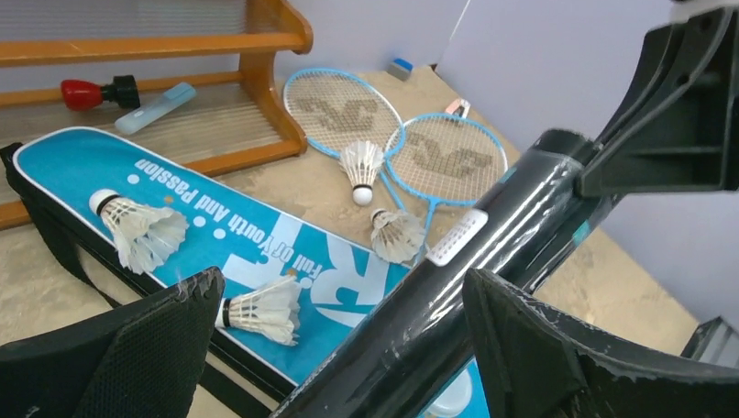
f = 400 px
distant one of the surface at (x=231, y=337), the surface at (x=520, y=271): the surface at (x=231, y=337)
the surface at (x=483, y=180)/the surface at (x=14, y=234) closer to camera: the surface at (x=14, y=234)
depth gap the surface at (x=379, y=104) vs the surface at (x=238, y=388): 36.7 cm
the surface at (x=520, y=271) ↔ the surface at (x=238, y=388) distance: 26.8 cm
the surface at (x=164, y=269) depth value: 37.7 cm
